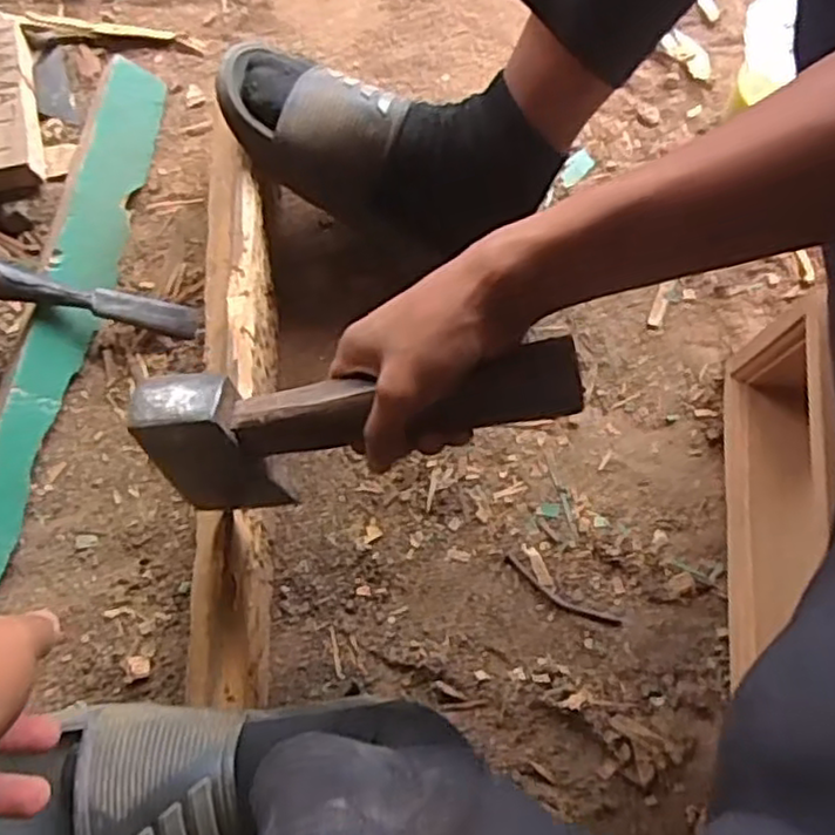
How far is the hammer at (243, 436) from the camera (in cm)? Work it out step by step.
Opposite edges: (136, 442), (583, 397)
Real size across the line of sight ≈ 24.0 cm
Size in the image = √((583 - 136)² + (442 - 397)²) = 449 px
Focal length ≈ 790 px
Depth = focal length × real size / size in the image = 790 × 24.0 / 449 = 42.2 cm
